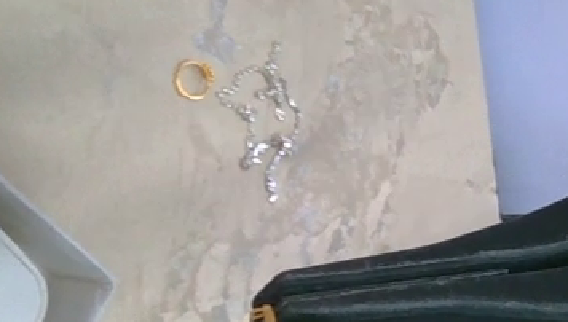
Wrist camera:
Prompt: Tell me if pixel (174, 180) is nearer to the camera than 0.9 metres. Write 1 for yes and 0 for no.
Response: 1

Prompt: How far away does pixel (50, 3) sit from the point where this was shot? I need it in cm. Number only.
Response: 34.1

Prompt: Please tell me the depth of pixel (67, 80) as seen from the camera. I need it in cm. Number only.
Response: 34.5

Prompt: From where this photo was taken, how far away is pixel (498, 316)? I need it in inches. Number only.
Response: 5.9

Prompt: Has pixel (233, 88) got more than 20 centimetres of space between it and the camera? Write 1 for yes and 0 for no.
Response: 1

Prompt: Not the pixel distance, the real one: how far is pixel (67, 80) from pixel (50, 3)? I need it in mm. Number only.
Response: 36

